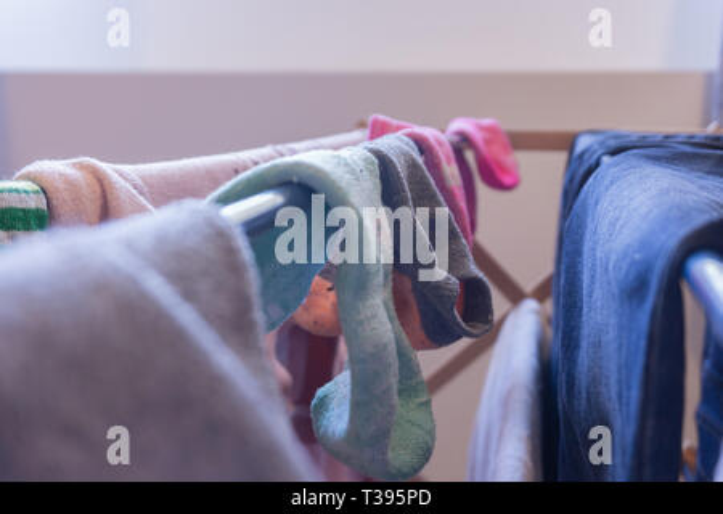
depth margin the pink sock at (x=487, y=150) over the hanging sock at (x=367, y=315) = 22.4 inches.
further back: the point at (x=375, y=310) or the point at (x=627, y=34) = The point at (x=627, y=34).
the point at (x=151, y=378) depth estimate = 14.6 inches.
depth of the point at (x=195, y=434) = 14.8 inches.
